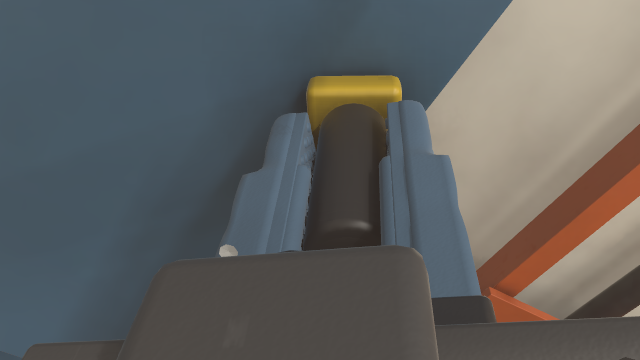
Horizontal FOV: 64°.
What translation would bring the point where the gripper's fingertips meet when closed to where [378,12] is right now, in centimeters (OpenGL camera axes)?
(0.8, 4.1, -0.1)

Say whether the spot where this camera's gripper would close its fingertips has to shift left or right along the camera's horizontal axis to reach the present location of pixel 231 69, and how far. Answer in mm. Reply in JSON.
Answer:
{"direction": "left", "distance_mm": 40}

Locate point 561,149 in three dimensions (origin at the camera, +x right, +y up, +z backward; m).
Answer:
(0.448, 0.057, -0.954)

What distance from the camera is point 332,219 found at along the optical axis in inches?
4.58

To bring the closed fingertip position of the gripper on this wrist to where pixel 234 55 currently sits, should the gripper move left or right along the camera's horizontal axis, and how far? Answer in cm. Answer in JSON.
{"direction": "left", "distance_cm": 3.8}

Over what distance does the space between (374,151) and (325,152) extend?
0.53 inches

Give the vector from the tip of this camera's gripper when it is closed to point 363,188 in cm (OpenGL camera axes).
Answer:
(0.0, -1.2, 3.3)

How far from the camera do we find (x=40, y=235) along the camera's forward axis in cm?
22.9

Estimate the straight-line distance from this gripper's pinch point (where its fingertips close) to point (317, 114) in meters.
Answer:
0.016

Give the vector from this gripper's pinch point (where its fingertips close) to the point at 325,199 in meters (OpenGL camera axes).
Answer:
(-0.009, -0.015, 0.034)

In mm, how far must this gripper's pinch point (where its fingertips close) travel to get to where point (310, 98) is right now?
20

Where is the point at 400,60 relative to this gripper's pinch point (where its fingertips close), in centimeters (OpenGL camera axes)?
(1.6, 2.9, -1.0)

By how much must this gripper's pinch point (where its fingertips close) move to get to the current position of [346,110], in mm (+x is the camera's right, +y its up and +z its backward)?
(-2, 11, 2)

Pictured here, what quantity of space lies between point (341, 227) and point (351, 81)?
0.062m

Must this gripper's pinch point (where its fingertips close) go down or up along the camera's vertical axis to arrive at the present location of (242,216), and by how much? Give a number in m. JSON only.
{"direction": "down", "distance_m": 0.019}

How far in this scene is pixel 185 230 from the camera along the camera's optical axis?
8.68 inches

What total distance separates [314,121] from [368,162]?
0.037 meters

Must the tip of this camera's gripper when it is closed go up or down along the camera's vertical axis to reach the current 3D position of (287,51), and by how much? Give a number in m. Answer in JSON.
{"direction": "up", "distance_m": 0.032}

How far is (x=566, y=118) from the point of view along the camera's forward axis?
91.5 centimetres

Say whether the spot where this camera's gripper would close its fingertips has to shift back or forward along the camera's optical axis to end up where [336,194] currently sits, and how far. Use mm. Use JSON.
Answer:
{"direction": "back", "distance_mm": 34}
